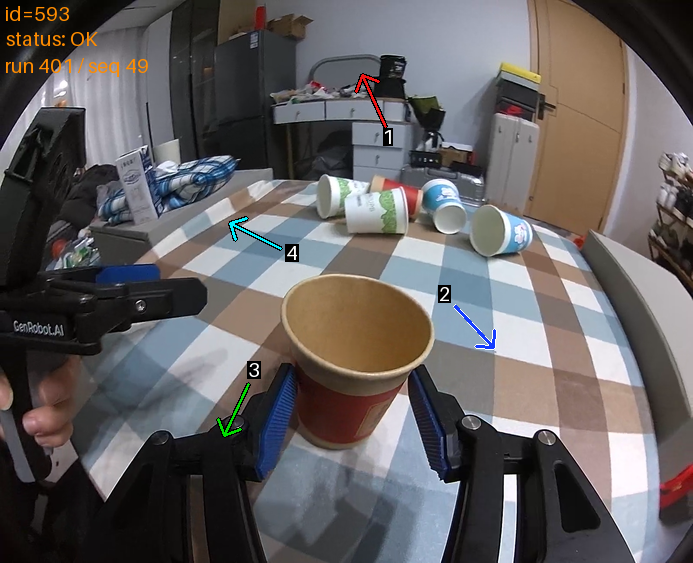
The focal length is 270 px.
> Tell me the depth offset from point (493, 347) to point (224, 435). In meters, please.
-0.146 m.
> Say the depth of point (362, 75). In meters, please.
1.500 m.
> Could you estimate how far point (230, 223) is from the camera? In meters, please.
0.414 m.
